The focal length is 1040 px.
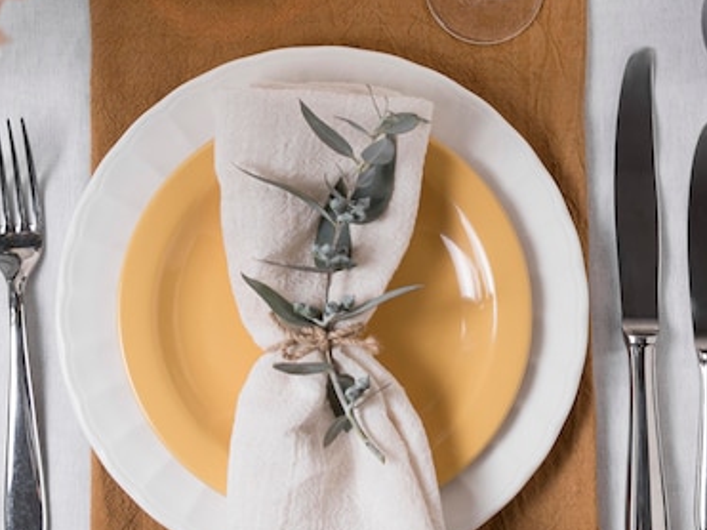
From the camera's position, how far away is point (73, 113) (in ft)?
2.34

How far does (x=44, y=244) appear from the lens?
0.71 metres

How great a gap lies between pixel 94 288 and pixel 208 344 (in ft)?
0.27

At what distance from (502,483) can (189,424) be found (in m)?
0.21

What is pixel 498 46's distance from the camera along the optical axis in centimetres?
71

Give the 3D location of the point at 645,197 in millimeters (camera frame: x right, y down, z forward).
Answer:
(198, -46, 709)

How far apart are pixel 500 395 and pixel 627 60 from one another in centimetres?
25

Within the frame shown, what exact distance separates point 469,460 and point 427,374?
61 mm

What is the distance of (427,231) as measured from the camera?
0.70m

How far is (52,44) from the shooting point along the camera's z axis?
712mm

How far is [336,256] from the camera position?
2.07 feet

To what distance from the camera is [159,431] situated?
0.68m

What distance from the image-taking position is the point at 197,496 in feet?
2.25

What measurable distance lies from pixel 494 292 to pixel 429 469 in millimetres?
124

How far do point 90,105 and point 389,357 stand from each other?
0.88ft

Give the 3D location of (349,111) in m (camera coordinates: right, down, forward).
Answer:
(0.00, -0.09, 0.64)

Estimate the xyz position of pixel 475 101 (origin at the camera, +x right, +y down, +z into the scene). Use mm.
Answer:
(81, -108, 684)

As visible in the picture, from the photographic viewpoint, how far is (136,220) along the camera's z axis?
2.25ft
